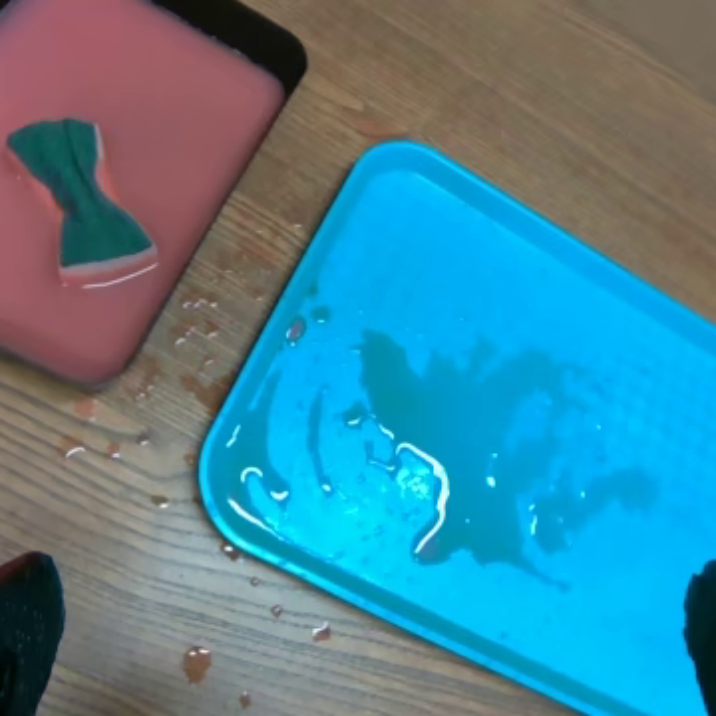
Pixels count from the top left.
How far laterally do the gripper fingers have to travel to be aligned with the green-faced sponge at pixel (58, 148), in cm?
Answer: 17.7 centimetres left to line up with the green-faced sponge at pixel (58, 148).
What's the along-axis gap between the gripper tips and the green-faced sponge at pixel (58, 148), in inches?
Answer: About 12.0 inches.
